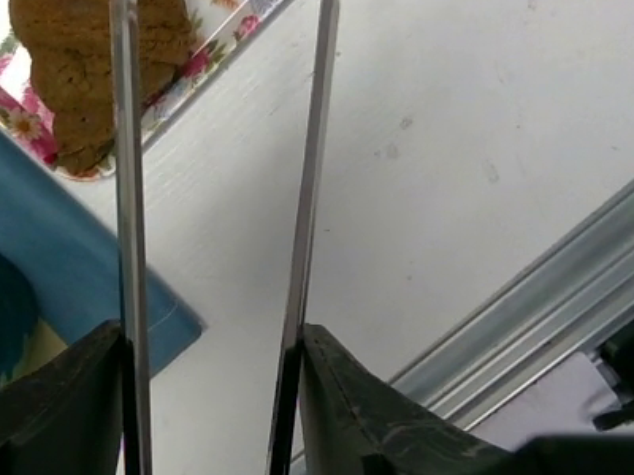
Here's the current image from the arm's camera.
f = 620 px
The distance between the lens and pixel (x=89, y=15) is 22.7 cm.
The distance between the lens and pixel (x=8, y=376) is 24.3 cm.
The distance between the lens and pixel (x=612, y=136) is 34.1 cm.
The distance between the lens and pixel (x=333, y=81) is 30.2 cm.
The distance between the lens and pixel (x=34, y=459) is 7.8 cm.
